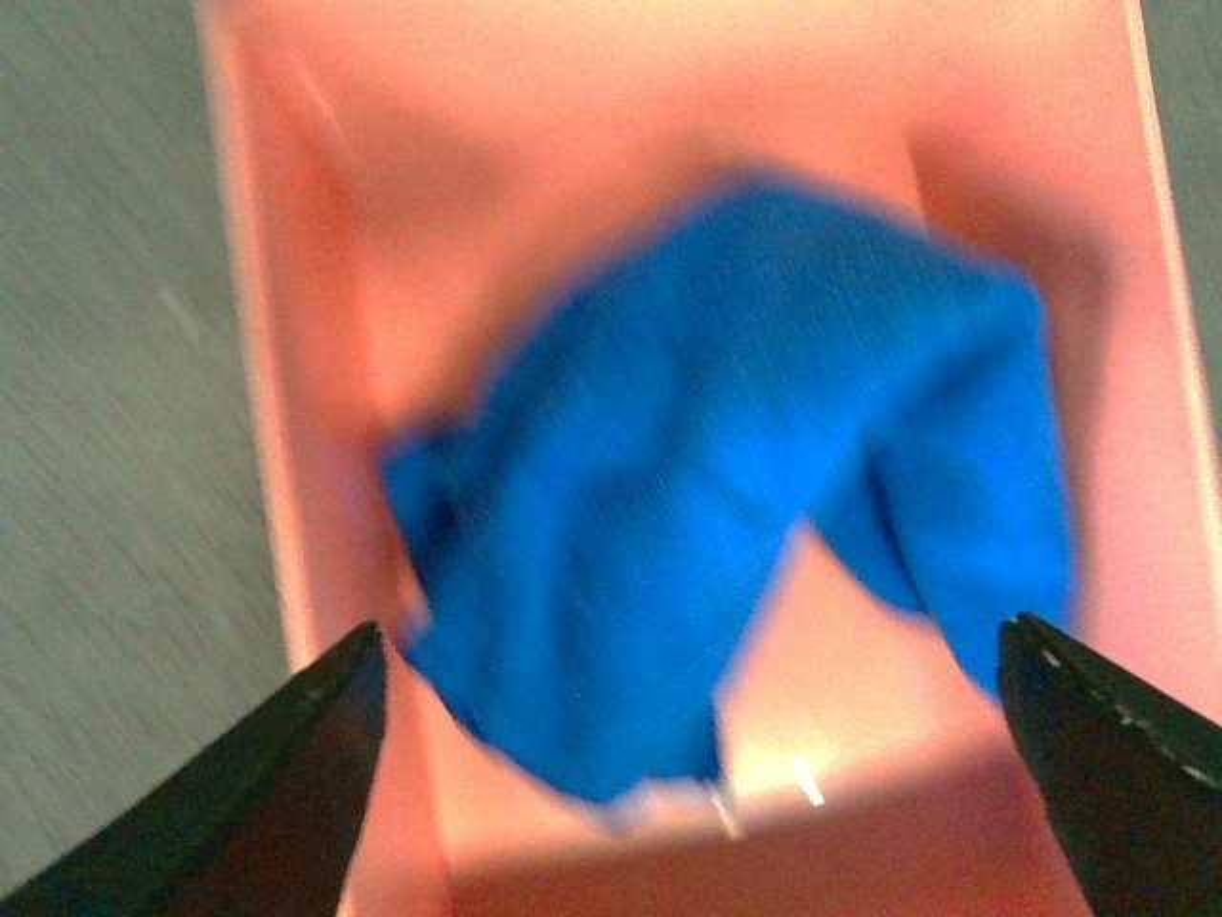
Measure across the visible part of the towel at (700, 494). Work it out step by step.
Physical size ≈ 20.9 cm
Endpoints: (421, 581), (1049, 386)
Size in pixels = √((1049 − 421)² + (581 − 386)²) = 658 px
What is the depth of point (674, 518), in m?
0.211
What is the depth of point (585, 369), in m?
0.231
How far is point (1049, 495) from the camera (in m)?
0.229
